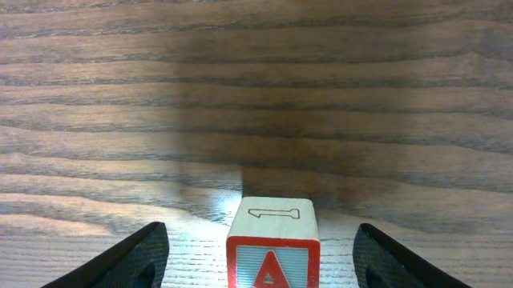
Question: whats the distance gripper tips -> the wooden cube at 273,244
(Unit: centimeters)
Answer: The straight-line distance between the gripper tips and the wooden cube at 273,244 is 1.7cm.

